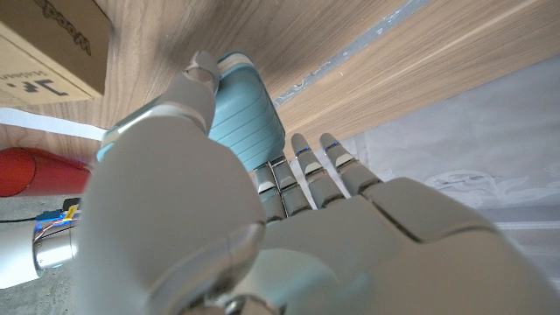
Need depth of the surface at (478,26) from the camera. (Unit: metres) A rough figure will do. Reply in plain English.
0.21 m or so.
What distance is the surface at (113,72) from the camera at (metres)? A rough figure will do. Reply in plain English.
Depth: 0.21 m.
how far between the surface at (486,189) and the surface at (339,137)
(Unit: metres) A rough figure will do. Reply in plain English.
Approximately 0.27 m.
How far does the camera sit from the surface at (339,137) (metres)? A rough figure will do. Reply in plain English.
About 0.49 m.
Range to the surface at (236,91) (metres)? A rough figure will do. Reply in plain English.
Approximately 0.11 m.
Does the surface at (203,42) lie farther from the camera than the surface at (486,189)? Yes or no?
No.
